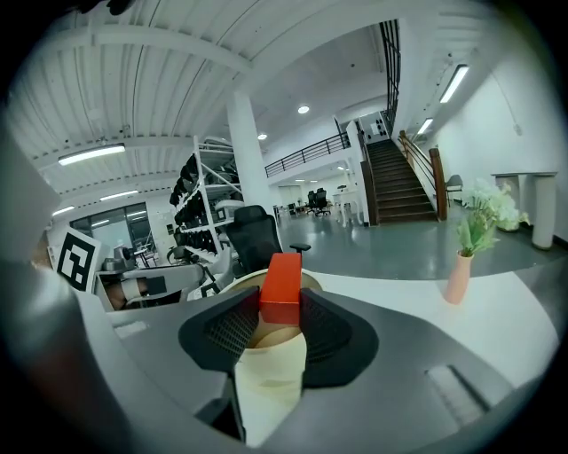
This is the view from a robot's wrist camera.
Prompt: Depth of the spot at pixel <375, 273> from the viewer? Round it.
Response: Depth: 4 feet.

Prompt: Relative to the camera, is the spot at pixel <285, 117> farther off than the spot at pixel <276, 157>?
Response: Nope

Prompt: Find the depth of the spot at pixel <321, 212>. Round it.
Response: 17 feet or so.

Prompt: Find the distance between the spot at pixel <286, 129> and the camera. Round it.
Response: I'd say 20 feet.

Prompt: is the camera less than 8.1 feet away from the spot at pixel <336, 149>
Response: Nope

